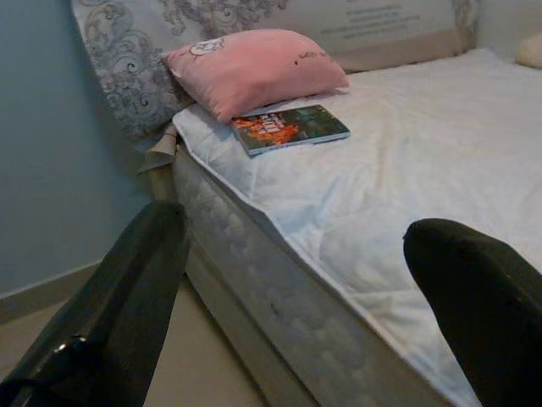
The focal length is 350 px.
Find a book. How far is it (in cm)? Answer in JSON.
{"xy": [290, 127], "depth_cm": 66.6}
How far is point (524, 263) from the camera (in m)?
0.072
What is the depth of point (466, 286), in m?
0.077
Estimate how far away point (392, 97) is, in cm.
82.6
